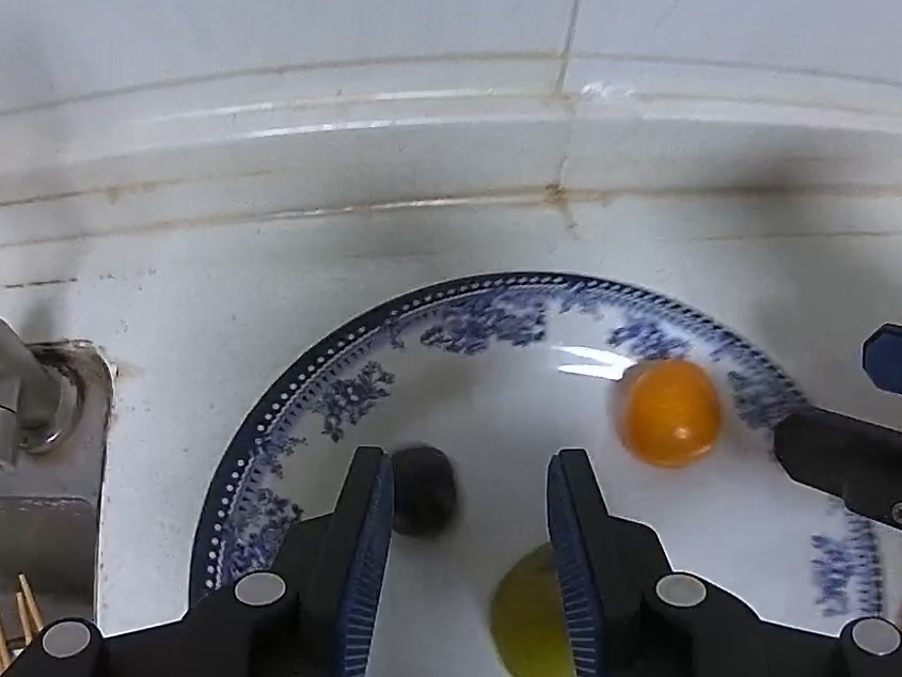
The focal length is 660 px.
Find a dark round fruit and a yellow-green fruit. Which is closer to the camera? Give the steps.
Dark round fruit: pixel (426, 493), depth ~ 19.2 cm
Yellow-green fruit: pixel (527, 624), depth ~ 14.4 cm
Comparison: 14.4 < 19.2
Closer: yellow-green fruit
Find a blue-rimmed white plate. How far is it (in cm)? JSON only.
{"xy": [491, 368], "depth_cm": 22.4}
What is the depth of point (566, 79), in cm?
25.0
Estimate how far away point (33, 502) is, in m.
0.20
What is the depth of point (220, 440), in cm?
20.9
